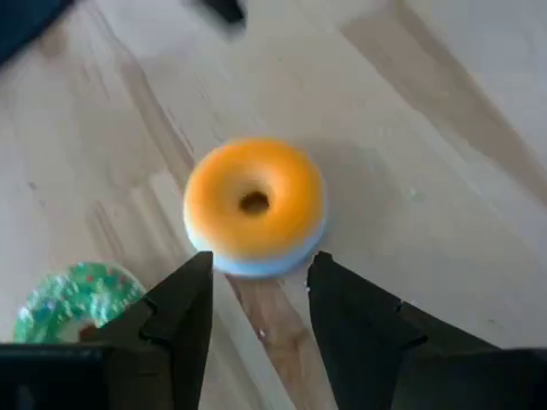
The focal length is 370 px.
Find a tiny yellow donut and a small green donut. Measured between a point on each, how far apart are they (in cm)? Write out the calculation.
Tiny yellow donut: pixel (254, 194), depth ~ 12.8 cm
Small green donut: pixel (79, 300), depth ~ 11.9 cm
Difference across the image ~ 6.7 cm
Depth difference = 12.8 - 11.9 = 0.9 cm
Total distance = sqrt(difference across the image**2 + depth difference**2) = sqrt(6.7**2 + 0.9**2) = 6.8 cm
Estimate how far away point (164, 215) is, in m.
0.144
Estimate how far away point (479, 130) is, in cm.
13.1
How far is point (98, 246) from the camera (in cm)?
14.5
